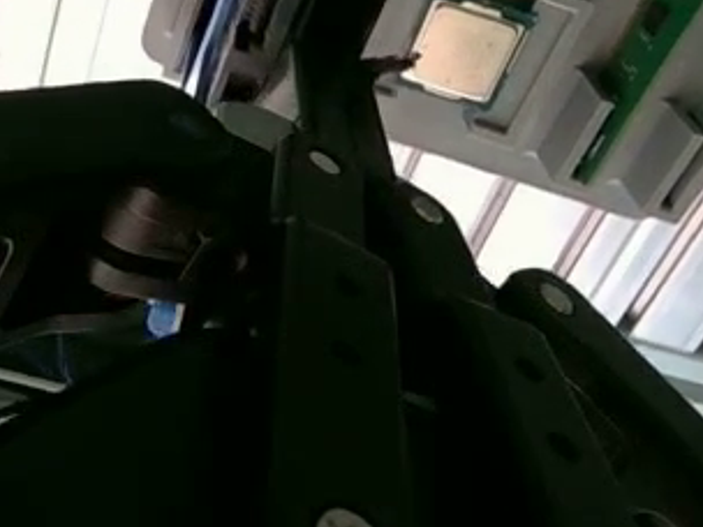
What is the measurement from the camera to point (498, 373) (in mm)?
94

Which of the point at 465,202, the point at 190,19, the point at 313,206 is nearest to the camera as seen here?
the point at 313,206

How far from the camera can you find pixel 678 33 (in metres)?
0.29

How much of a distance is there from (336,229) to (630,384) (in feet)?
0.13

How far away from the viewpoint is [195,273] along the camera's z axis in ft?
0.37

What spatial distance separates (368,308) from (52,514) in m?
0.04

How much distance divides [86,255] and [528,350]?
51 millimetres

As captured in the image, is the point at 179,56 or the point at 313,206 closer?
the point at 313,206

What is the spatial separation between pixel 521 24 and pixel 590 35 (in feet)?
0.10

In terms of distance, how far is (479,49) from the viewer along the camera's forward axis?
303mm

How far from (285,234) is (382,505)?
1.37 inches

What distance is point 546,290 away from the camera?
0.412 ft

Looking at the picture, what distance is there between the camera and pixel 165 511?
0.232ft

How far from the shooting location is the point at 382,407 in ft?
0.27

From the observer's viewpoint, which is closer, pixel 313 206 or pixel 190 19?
pixel 313 206

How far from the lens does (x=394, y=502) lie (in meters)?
0.07

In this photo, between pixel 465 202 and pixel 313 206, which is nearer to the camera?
pixel 313 206

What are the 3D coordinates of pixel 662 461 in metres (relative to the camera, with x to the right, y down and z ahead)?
(0.034, 0.022, 0.109)

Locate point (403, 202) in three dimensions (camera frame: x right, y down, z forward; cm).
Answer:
(0.7, -0.9, 13.2)

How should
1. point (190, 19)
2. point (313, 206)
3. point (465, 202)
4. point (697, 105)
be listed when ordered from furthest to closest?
point (465, 202)
point (697, 105)
point (190, 19)
point (313, 206)

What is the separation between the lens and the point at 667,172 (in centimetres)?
32.6

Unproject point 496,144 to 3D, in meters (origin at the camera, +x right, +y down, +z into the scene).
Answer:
(0.052, -0.044, 0.339)

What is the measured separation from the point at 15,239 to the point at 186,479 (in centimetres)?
3.6
